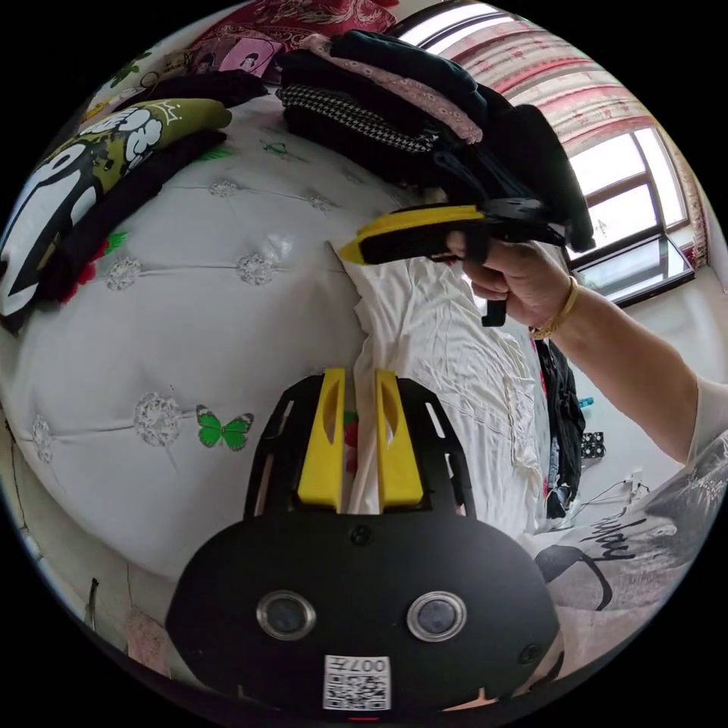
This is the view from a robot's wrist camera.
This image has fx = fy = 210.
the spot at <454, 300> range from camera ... 43.8 centimetres
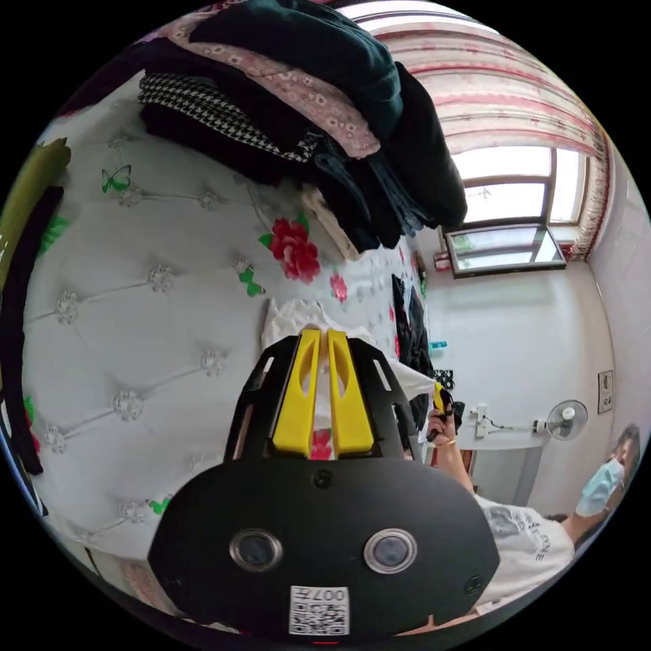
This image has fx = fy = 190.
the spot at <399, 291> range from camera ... 120.8 centimetres
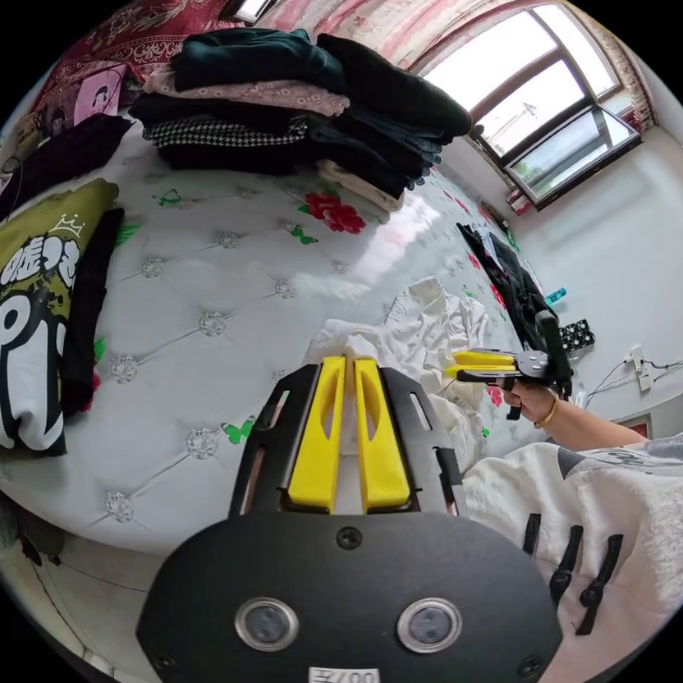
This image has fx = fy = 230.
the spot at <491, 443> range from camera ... 51.8 centimetres
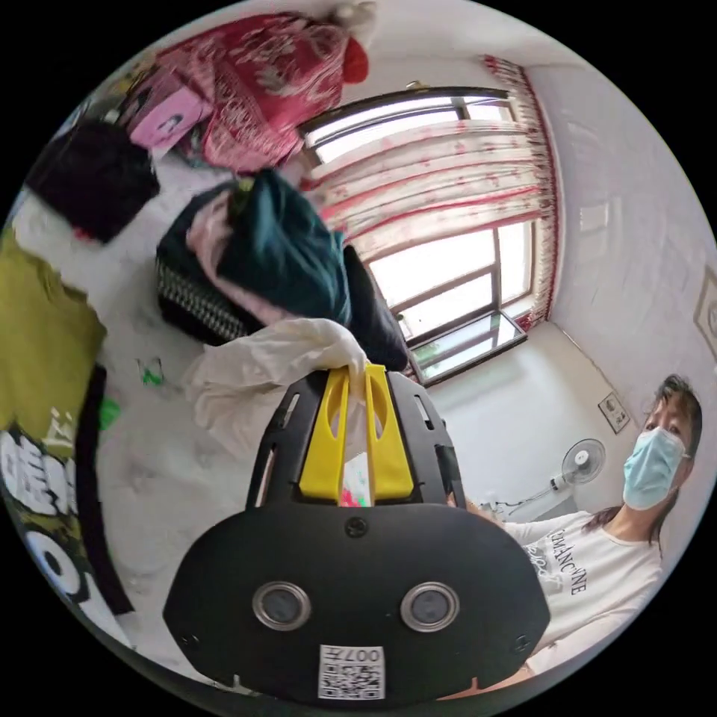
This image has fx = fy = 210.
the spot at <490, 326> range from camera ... 315.5 centimetres
